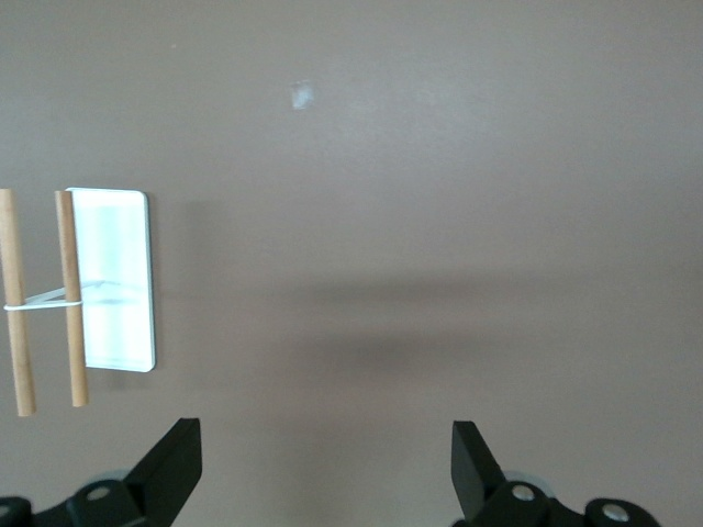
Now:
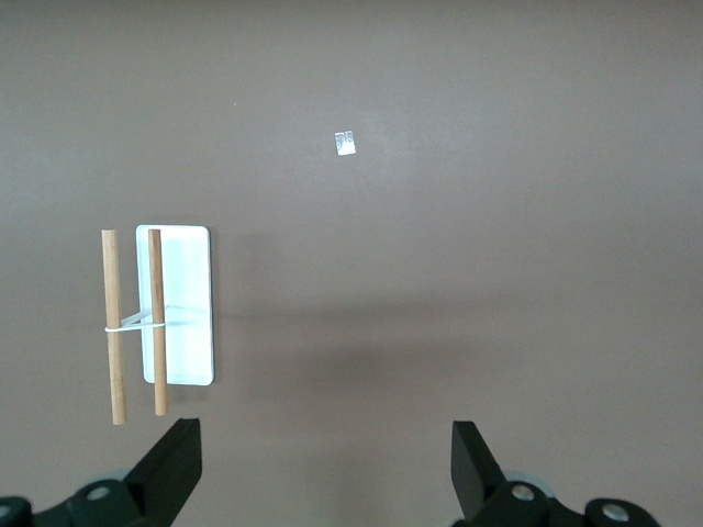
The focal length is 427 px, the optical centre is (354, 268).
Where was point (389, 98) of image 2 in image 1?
[355, 39]
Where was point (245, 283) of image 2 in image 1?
[188, 258]
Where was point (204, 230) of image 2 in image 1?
[141, 195]
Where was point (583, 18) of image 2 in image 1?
out of view
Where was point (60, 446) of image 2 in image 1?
out of view
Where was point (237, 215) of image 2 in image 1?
[178, 179]
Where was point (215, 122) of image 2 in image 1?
[151, 67]
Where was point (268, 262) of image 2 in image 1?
[214, 235]
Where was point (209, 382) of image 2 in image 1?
[149, 368]
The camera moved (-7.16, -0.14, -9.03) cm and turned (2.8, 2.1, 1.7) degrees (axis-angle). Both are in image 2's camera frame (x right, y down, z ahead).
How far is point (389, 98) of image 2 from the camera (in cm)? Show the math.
Match in image 1: (355, 39)
Lens distortion: small
Without the rotation = (355, 39) rotated by (-2.8, -2.1, -1.7) degrees = (333, 65)
Shift in x = 333 - 389 = -56 px
Pixels from centre = 333 - 354 = -21 px
Depth = (focal length × move right - pixels from centre × move ahead) / shift = (427 × (-7.16) - (-21) × (-9.03)) / (-56) = (-3057.32 - 189.63) / (-56) = -3246.95 / (-56) = 58.0 cm
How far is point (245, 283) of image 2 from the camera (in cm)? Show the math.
Match in image 1: (188, 258)
Lens distortion: small
Without the rotation = (188, 258) rotated by (-2.8, -2.1, -1.7) degrees = (170, 284)
Shift in x = 170 - 245 = -75 px
Pixels from centre = 170 - 354 = -184 px
Depth = (focal length × move right - pixels from centre × move ahead) / shift = (427 × (-7.16) - (-184) × (-9.03)) / (-75) = (-3057.32 - 1661.52) / (-75) = -4718.84 / (-75) = 62.9 cm
